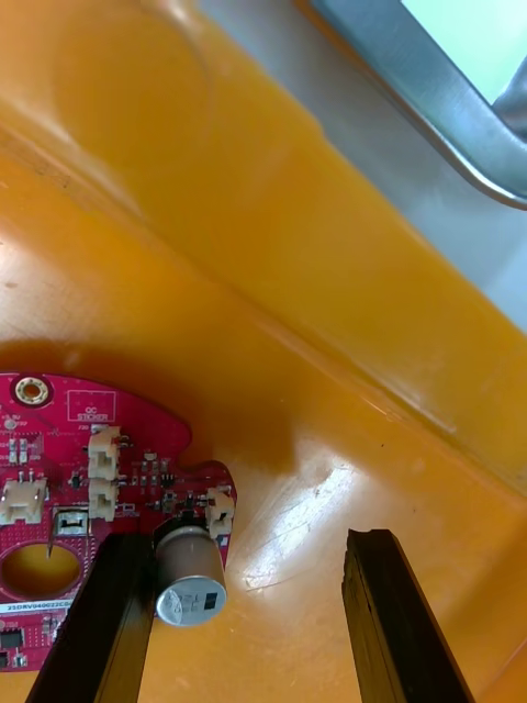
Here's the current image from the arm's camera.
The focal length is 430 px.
Q1. Locate a round red circuit board and estimate the distance from the camera (cm).
A1. column 98, row 472, 8.9 cm

